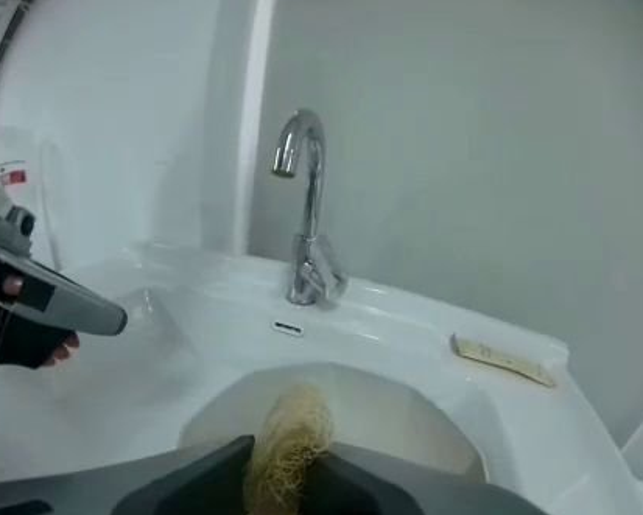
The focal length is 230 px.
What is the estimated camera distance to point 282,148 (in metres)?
0.21

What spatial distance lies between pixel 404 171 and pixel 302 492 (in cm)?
55.4

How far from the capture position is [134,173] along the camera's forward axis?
485mm

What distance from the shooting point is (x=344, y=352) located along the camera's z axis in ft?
1.06

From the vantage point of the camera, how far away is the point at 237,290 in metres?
0.39

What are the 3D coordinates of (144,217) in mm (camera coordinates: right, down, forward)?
(-435, -125, 502)

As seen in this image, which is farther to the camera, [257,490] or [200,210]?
[200,210]

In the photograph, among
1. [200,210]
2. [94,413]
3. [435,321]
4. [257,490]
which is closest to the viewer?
[257,490]

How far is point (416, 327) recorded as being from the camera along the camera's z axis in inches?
14.25

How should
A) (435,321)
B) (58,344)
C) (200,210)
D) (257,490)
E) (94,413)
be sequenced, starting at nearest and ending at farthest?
1. (257,490)
2. (58,344)
3. (94,413)
4. (435,321)
5. (200,210)

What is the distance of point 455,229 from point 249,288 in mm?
444

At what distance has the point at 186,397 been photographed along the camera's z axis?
287 millimetres

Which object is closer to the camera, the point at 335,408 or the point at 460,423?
the point at 460,423

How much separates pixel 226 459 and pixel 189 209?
1.677 ft

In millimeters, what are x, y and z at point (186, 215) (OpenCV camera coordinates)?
(-289, -104, 470)

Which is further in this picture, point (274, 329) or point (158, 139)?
point (158, 139)

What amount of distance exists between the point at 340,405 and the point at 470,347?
225mm

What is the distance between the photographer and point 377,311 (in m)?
0.39

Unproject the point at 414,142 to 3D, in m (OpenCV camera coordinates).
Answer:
(0.198, -0.245, 0.493)

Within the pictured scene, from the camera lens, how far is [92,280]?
1.128 ft

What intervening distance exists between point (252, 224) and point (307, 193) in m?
0.31

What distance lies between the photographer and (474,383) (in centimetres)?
27.6

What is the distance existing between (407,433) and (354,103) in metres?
0.62
